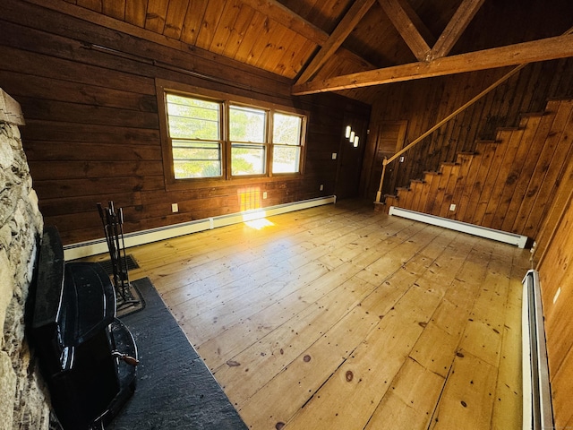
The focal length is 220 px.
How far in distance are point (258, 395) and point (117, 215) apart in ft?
5.10

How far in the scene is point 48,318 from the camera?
735mm

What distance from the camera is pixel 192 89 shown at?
2.77m

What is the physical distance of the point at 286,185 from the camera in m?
4.34

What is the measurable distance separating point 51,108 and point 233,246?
7.13ft

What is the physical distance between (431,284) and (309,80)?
11.6ft

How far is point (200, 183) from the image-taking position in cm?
314

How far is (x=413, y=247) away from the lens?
3.13m

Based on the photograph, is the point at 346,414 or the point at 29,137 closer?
the point at 346,414

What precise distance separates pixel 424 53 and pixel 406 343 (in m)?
3.05

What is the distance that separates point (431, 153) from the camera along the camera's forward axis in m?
5.01

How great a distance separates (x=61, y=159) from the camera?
2164 millimetres

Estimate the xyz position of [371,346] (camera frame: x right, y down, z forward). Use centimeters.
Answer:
(58, 90, 154)

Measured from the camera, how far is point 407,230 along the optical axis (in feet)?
12.5

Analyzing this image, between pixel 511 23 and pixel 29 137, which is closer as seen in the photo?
pixel 29 137

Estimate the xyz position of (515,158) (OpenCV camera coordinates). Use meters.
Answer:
(3.42, -0.85, 3.34)

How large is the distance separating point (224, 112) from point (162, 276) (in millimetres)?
2271

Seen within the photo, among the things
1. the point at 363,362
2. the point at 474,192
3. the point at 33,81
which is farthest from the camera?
the point at 474,192

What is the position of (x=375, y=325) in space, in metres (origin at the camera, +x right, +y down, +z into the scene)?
(0.69, 0.85, 1.72)

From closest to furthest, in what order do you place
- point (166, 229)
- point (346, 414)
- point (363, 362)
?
point (346, 414) → point (363, 362) → point (166, 229)

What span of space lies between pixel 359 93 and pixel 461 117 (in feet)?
6.99

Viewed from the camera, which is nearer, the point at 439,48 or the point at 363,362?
the point at 363,362

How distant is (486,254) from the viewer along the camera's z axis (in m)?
3.05
